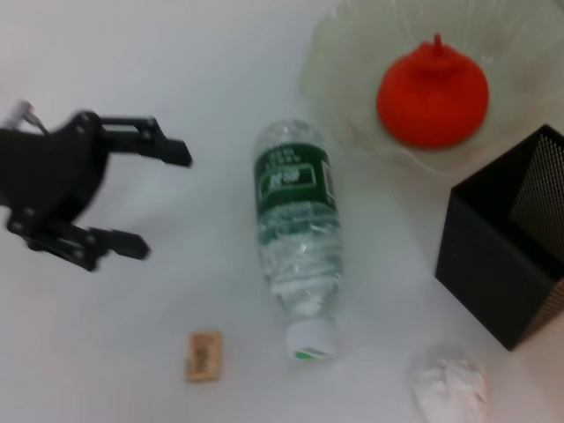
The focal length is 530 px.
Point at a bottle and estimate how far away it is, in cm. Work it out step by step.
Position in the image: (296, 229)
Endpoints: (258, 244), (341, 236)
Size in the image = √((341 - 258)² + (244 - 236)²) = 83 px
True size ≈ 5.8 cm
Depth = focal length × true size / size in the image = 530 × 5.8 / 83 = 37.0 cm
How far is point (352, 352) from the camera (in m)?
0.362
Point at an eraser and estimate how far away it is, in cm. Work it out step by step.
Position in the image: (203, 354)
Endpoints: (204, 331), (204, 382)
Size in the image = 382 - 331 = 51 px
True size ≈ 3.5 cm
Depth = focal length × true size / size in the image = 530 × 3.5 / 51 = 36.4 cm
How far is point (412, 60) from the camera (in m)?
0.411
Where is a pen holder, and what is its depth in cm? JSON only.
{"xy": [502, 255], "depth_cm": 28.1}
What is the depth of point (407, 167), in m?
0.436
